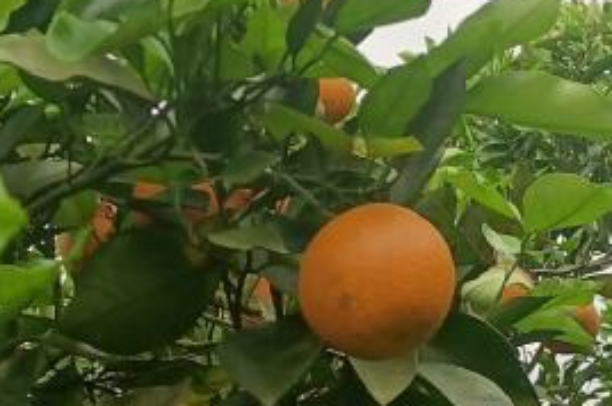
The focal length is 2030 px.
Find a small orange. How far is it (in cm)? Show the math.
Pixel: (377, 281)
Endpoints: (318, 336), (432, 226)
Apparent span = sqrt((432 - 318)**2 + (336 - 226)**2) = 158 px
True span ~ 6.9 cm
Depth = focal length * true span / apparent span = 2030 * 6.9 / 158 = 88.7 cm
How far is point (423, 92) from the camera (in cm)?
94.0
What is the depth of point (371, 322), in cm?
87.2
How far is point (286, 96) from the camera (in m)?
0.956
